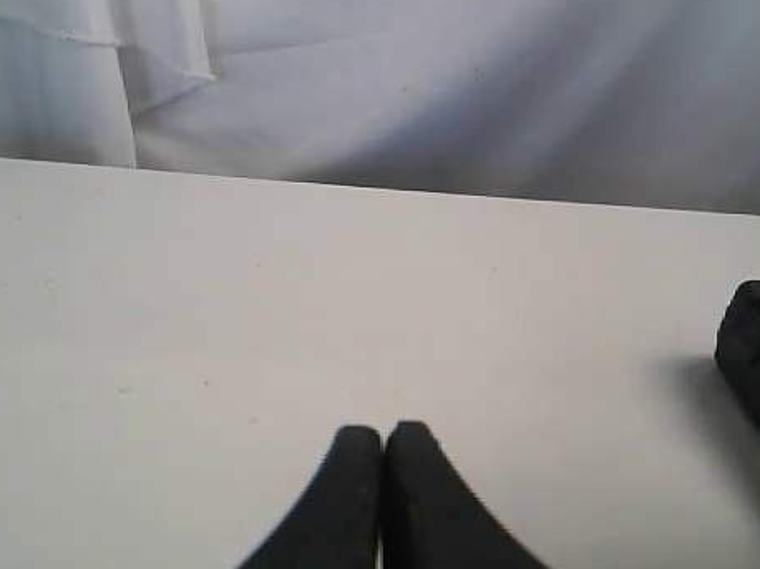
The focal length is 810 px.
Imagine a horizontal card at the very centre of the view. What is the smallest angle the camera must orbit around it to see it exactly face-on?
approximately 60°
